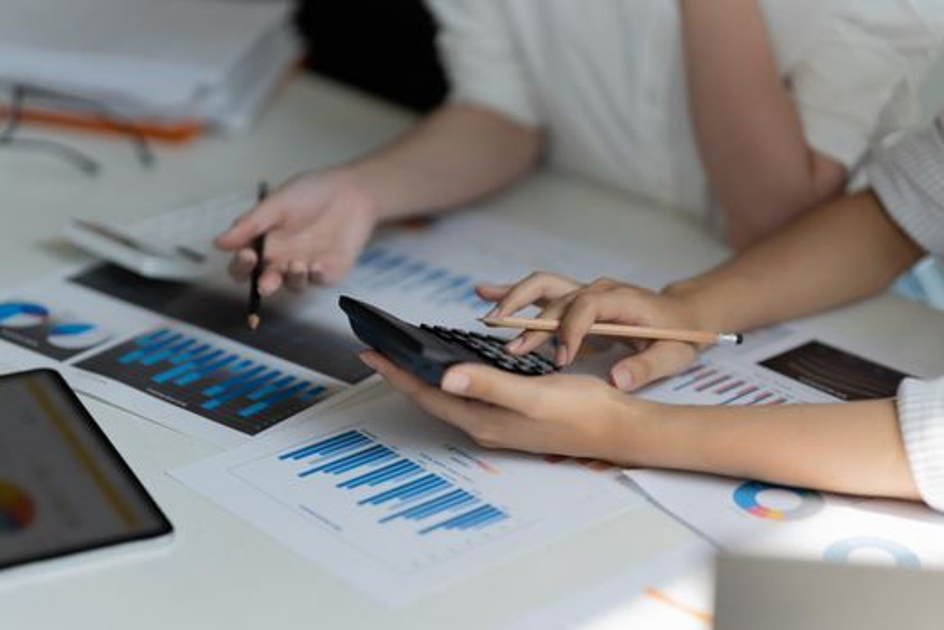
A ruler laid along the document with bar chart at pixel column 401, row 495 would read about 0.31 metres.
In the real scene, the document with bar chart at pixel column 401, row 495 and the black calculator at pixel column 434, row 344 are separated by 0.10 metres, point to point.
